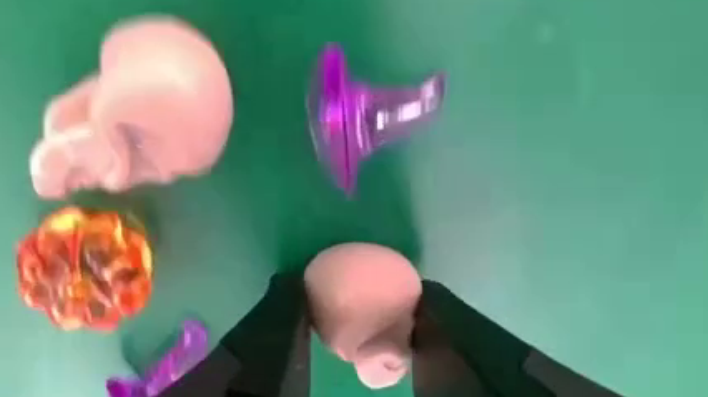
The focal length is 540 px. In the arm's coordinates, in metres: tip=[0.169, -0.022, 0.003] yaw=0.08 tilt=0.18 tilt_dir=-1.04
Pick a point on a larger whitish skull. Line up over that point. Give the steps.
Larger whitish skull: at (142, 107)
Spot straight below the gripper: (358, 300)
Gap right in the image: about -0.034 m
Gap up in the image: about 0.046 m
Image right, in the arm's axes = (cos(yaw), sin(yaw)) = (cos(0.08), sin(0.08)) = (0.997, 0.080)
Image up, in the arm's axes = (-sin(yaw), cos(yaw)) = (-0.080, 0.997)
Move = gap right * image right + gap up * image up = -0.034 * (0.997, 0.080) + 0.046 * (-0.080, 0.997) = (-0.038, 0.043) m
New position = tip + move = (0.169, -0.022) + (-0.038, 0.043) = (0.131, 0.021) m
Distance to move = sqrt((-0.038)^2 + 0.043^2) = 0.057 m
Lined up already (within 0.02 m)? 0.057 >= 0.02, so no
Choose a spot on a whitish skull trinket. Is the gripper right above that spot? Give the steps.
Whitish skull trinket: at (361, 303)
Spot straight below the gripper: (358, 300)
Gap right in the image: about -0.003 m
Gap up in the image: about 0.013 m
Image right, in the arm's axes = (cos(yaw), sin(yaw)) = (cos(0.08), sin(0.08)) = (0.997, 0.080)
Image up, in the arm's axes = (-sin(yaw), cos(yaw)) = (-0.080, 0.997)
Move = gap right * image right + gap up * image up = -0.003 * (0.997, 0.080) + 0.013 * (-0.080, 0.997) = (-0.004, 0.013) m
New position = tip + move = (0.169, -0.022) + (-0.004, 0.013) = (0.165, -0.009) m
Distance to move = sqrt((-0.004)^2 + 0.013^2) = 0.014 m
Lined up (within 0.02 m)? 0.014 < 0.02, so yes
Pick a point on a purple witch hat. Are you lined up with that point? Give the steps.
Purple witch hat: at (364, 112)
Spot straight below the gripper: (358, 300)
Gap right in the image: about -0.003 m
Gap up in the image: about 0.042 m
Image right, in the arm's axes = (cos(yaw), sin(yaw)) = (cos(0.08), sin(0.08)) = (0.997, 0.080)
Image up, in the arm's axes = (-sin(yaw), cos(yaw)) = (-0.080, 0.997)
Move = gap right * image right + gap up * image up = -0.003 * (0.997, 0.080) + 0.042 * (-0.080, 0.997) = (-0.006, 0.042) m
New position = tip + move = (0.169, -0.022) + (-0.006, 0.042) = (0.163, 0.020) m
Distance to move = sqrt((-0.006)^2 + 0.042^2) = 0.042 m
Lined up (within 0.02 m)? 0.042 >= 0.02, so no
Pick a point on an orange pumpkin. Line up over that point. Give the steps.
Orange pumpkin: at (83, 264)
Spot straight below the gripper: (358, 300)
Gap right in the image: about -0.046 m
Gap up in the image: about 0.021 m
Image right, in the arm's axes = (cos(yaw), sin(yaw)) = (cos(0.08), sin(0.08)) = (0.997, 0.080)
Image up, in the arm's axes = (-sin(yaw), cos(yaw)) = (-0.080, 0.997)
Move = gap right * image right + gap up * image up = -0.046 * (0.997, 0.080) + 0.021 * (-0.080, 0.997) = (-0.048, 0.017) m
New position = tip + move = (0.169, -0.022) + (-0.048, 0.017) = (0.121, -0.005) m
Distance to move = sqrt((-0.048)^2 + 0.017^2) = 0.051 m
Lined up already (within 0.02 m)? 0.051 >= 0.02, so no
